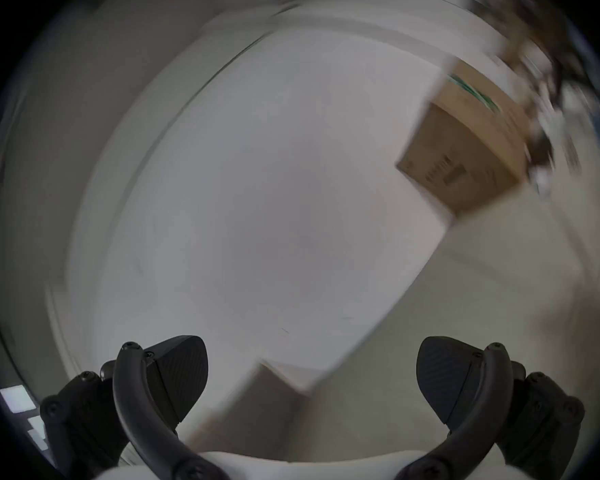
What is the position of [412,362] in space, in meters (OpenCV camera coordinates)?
(0.362, 0.395, 0.473)

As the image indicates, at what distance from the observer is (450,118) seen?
0.48 meters

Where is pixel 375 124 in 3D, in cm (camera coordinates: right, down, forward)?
(51.1, -81.6, 113.7)

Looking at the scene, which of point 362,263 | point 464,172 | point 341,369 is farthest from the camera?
point 362,263

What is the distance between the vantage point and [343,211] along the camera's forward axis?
112.7 cm

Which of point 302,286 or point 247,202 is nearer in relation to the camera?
point 302,286

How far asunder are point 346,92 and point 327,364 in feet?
6.43

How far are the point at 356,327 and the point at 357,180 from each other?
0.89m

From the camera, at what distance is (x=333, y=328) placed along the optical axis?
1.06 meters

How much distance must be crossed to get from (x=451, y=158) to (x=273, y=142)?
3.663 feet

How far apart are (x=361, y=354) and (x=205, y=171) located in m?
1.64

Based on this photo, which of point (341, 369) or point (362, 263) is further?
point (362, 263)

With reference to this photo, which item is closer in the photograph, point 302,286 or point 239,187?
point 302,286

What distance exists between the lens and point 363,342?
3.083 feet

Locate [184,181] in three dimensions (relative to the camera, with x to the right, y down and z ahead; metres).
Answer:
(-0.973, -0.500, 1.413)

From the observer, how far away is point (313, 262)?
1.13 m

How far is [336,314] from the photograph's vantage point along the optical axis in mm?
1071

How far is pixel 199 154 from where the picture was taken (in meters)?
1.41

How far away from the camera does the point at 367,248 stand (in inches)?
42.39

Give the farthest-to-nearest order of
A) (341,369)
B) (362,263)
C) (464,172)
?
(362,263) > (341,369) > (464,172)

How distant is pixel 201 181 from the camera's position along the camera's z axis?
137.0cm

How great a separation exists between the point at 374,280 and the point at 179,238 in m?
1.45

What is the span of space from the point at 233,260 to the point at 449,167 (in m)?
1.36
